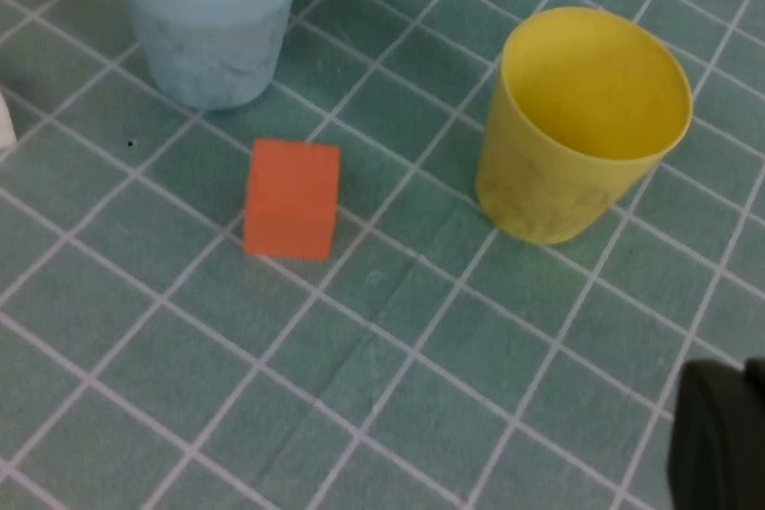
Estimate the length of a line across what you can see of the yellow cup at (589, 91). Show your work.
Actual size ≈ 10.3 cm
Opposite edges: (477, 199), (650, 34)
Apparent size = √((650 − 477)² + (199 − 34)²) = 239 px
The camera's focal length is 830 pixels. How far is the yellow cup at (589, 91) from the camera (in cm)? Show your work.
Distance = focal length × actual size ÷ apparent size = 830 × 10.3 ÷ 239 = 35.8 cm
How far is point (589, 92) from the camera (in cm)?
37.9
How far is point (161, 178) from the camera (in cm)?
37.2
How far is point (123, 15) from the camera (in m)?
0.42
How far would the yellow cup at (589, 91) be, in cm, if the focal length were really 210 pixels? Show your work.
Distance = focal length × actual size ÷ apparent size = 210 × 10.3 ÷ 239 = 9.1 cm
